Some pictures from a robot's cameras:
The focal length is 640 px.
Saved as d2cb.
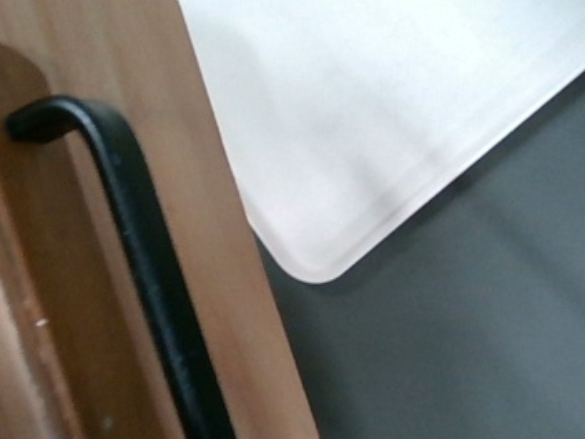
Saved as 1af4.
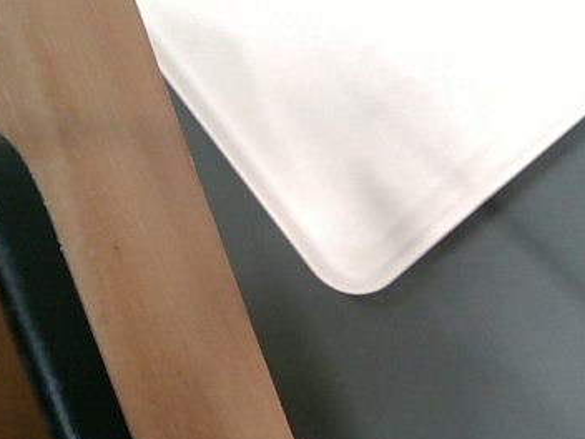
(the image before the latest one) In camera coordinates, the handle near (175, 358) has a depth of 15.8cm.
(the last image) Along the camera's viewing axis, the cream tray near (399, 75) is 35.7cm out.
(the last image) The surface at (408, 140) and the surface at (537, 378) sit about 15.1cm from each other.
